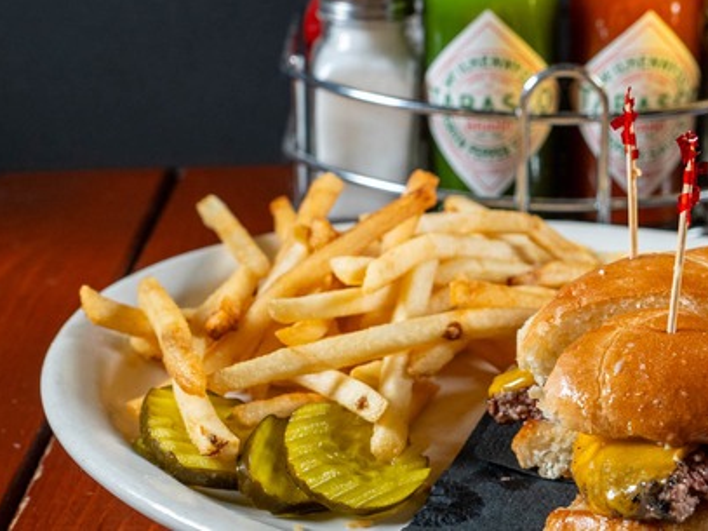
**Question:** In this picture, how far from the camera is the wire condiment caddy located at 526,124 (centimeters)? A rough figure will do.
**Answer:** 80 centimeters.

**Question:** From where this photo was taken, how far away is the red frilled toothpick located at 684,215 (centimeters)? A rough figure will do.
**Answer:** 62 centimeters.

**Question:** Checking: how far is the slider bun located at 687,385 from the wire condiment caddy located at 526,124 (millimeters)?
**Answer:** 220 millimeters.

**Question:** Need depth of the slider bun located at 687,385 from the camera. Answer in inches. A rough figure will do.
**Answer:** 23 inches.

